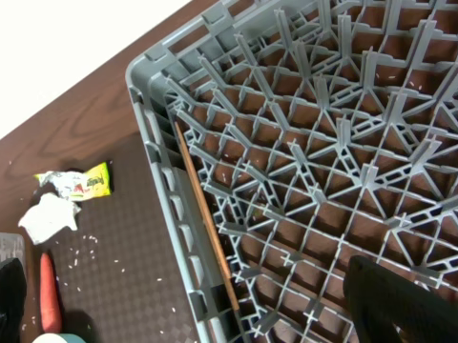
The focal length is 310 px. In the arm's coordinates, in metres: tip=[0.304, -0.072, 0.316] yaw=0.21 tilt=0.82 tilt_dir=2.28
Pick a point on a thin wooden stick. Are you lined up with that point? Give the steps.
Thin wooden stick: at (205, 213)
Where the gripper would land, going straight down: (308, 262)
Offset right in the image ≈ -0.125 m
Offset up in the image ≈ 0.062 m
Image right, in the arm's axes = (cos(yaw), sin(yaw)) = (cos(0.21), sin(0.21)) = (0.978, 0.208)
Image up, in the arm's axes = (-sin(yaw), cos(yaw)) = (-0.208, 0.978)
Move = offset right · image right + offset up · image up = -0.125 · (0.978, 0.208) + 0.062 · (-0.208, 0.978) = (-0.135, 0.035) m
Target = tip + move = (0.304, -0.072) + (-0.135, 0.035) = (0.169, -0.037) m
Distance to move = √((-0.135)² + 0.035²) = 0.139 m
Lined up (within 0.02 m)? 0.139 ≥ 0.02, so no
